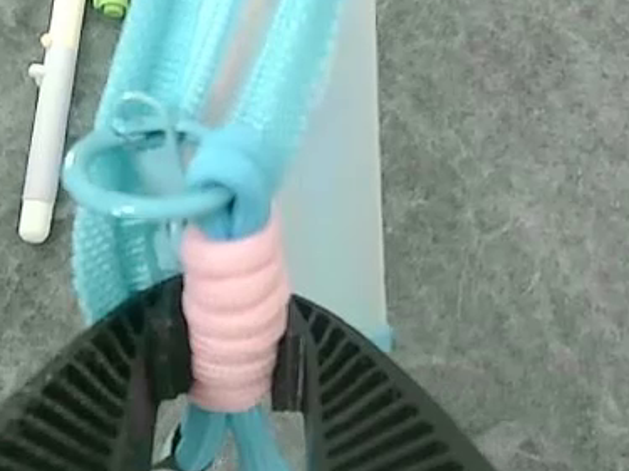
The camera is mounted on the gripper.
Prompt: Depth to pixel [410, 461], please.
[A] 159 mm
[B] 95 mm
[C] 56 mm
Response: [B] 95 mm

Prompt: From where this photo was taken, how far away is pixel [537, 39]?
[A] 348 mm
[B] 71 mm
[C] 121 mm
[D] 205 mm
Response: [A] 348 mm

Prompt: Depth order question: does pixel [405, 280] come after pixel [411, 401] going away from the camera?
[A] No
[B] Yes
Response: [B] Yes

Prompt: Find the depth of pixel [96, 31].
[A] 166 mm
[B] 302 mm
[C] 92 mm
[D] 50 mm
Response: [B] 302 mm

